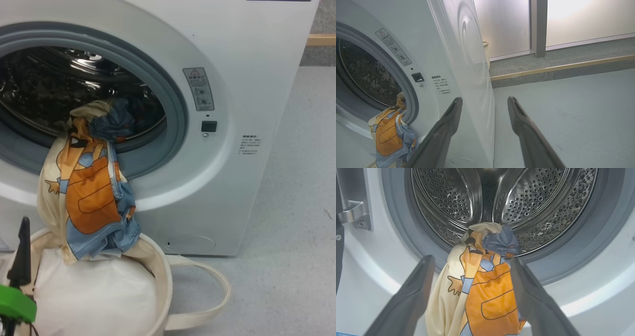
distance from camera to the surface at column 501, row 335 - 32 centimetres
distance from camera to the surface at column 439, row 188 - 60 centimetres
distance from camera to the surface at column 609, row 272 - 34 centimetres
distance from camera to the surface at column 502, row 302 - 31 centimetres
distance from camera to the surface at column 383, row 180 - 24 centimetres
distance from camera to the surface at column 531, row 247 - 42 centimetres
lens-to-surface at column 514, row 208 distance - 66 centimetres
